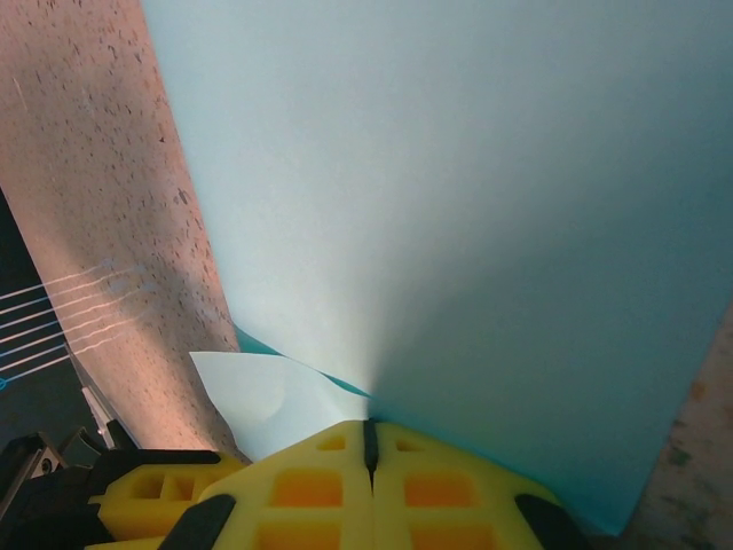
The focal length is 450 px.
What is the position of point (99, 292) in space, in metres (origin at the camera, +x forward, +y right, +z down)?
(0.282, -0.171, 0.008)

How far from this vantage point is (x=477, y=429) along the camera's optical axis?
71mm

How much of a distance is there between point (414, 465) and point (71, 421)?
77.3cm

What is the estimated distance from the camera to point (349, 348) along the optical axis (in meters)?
0.09

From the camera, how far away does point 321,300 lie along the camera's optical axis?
9.0cm

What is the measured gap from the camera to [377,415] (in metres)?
0.09

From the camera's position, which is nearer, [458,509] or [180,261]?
[458,509]

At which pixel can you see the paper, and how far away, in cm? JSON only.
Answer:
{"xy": [458, 206], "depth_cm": 5.8}

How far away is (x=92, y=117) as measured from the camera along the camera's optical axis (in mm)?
163

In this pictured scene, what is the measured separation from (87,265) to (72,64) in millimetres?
156

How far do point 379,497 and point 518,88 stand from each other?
0.179 ft

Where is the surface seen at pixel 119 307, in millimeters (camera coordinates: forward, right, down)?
(251, -140, 16)

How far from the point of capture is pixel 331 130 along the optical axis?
71 mm

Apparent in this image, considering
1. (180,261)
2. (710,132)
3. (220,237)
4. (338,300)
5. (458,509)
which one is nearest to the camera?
(710,132)

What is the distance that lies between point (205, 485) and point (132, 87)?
0.12 meters

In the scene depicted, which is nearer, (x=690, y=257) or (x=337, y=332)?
(x=690, y=257)

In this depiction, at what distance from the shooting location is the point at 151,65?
111mm

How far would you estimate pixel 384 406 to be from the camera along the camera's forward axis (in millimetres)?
88
